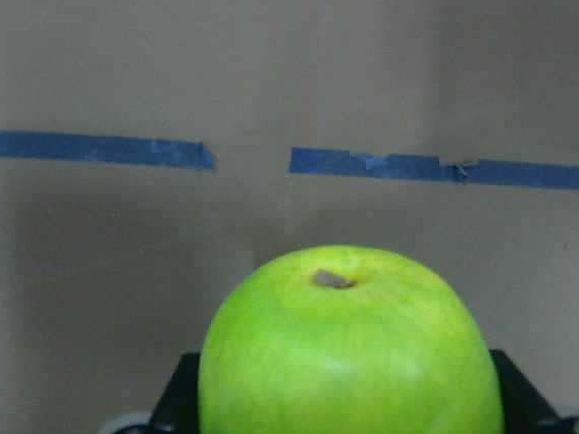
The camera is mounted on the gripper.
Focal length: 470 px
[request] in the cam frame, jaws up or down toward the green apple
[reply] up
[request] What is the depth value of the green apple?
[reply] 5.2 inches
